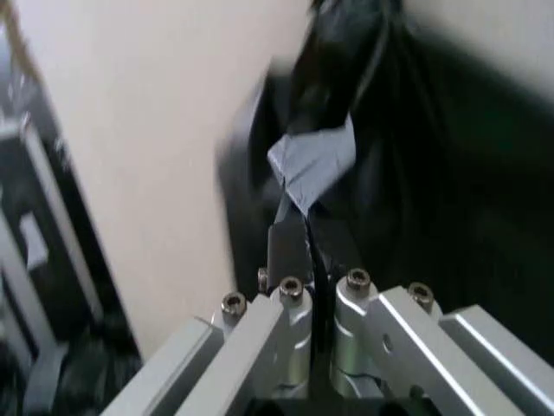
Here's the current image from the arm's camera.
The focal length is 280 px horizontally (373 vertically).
Prompt: For this image, determine the depth of the point at (184,113). Tell me briefly.
Response: Around 382 mm.

Prompt: How much further from the camera does the point at (112,148) appear to be than the point at (285,29)? Tell me briefly.
Response: Around 239 mm deeper.

Prompt: How much further from the camera does the point at (90,263) appear to be than the point at (267,29)? Tell me briefly.
Response: The point at (90,263) is farther by 647 mm.

Prompt: what depth is the point at (162,200) at
Tell me briefly.
Response: 468 mm from the camera.

Prompt: From this vantage point, how far off is the point at (85,276)? Tell me briefly.
Response: Its depth is about 918 mm.

Prompt: Give the 3D distance separating the point at (267,29) and the point at (162,200). Tell me briefly.
Response: Looks like 287 mm.

